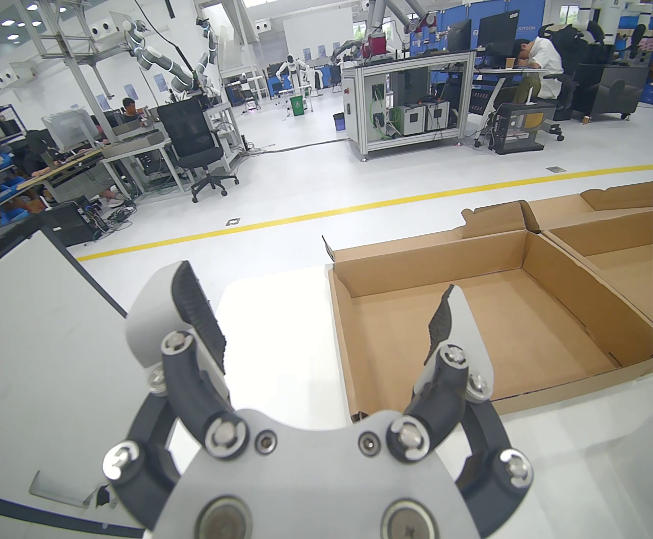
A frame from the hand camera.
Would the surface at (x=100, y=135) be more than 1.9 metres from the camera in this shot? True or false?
true

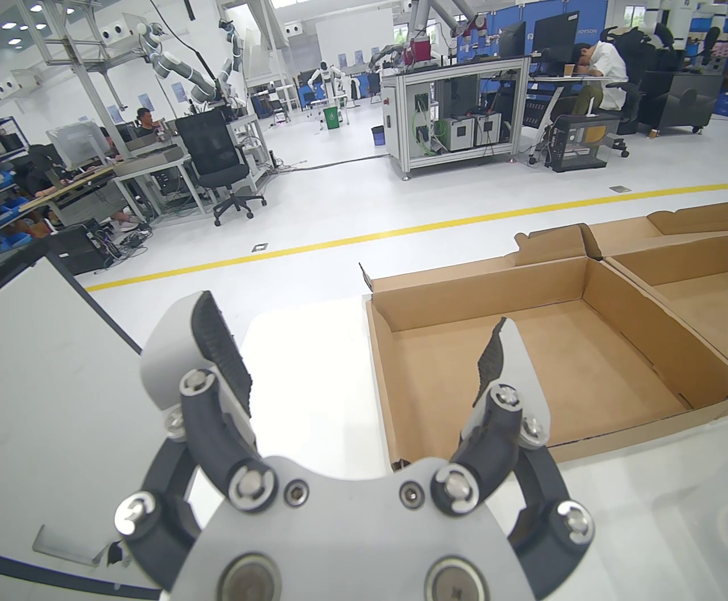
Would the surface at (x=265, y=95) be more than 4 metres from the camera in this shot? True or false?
true

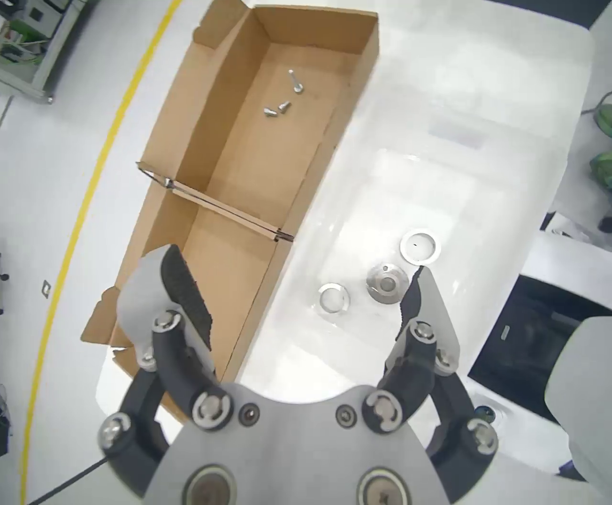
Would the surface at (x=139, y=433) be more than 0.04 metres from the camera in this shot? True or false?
true

